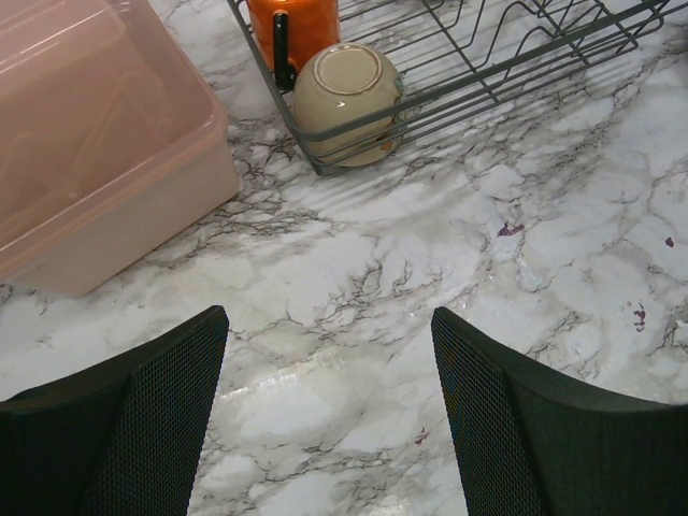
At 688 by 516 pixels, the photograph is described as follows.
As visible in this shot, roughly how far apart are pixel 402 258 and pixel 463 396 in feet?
0.922

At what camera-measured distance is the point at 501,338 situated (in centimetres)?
36.2

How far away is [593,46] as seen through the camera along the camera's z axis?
1.507ft

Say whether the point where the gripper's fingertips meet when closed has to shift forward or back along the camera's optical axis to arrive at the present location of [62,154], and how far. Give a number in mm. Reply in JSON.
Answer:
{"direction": "forward", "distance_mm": 107}

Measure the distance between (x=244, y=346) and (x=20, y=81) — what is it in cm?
23.9

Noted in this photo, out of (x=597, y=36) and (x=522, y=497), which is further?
(x=597, y=36)

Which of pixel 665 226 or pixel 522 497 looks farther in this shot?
pixel 665 226

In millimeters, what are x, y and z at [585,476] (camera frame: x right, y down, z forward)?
(33, 30, 58)

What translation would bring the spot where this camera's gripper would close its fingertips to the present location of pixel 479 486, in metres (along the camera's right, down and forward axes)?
(0.038, 0.034, -0.051)

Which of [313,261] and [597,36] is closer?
[313,261]

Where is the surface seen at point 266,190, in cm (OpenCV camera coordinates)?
(-8.0, -7.1, 41.5)

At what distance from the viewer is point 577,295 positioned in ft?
1.222

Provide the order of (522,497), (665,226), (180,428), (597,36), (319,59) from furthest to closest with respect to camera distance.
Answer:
1. (597,36)
2. (665,226)
3. (319,59)
4. (180,428)
5. (522,497)

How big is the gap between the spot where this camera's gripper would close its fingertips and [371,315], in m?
0.227

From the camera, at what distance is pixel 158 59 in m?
0.254

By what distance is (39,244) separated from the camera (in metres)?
0.282

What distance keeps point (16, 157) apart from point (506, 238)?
0.375 meters

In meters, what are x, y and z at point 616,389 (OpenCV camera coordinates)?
(0.224, 0.105, 0.346)

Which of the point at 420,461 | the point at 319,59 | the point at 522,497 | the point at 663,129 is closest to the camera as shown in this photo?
the point at 522,497

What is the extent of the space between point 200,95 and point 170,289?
0.593 ft

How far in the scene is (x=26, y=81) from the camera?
219mm

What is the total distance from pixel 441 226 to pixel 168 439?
0.333m

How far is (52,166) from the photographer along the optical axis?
258 mm

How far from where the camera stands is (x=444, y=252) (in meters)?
0.389

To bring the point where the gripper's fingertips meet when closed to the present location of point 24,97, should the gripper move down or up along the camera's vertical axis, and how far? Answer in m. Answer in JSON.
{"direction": "up", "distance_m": 0.107}

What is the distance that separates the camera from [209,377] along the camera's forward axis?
131mm

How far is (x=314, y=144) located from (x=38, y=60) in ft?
0.656
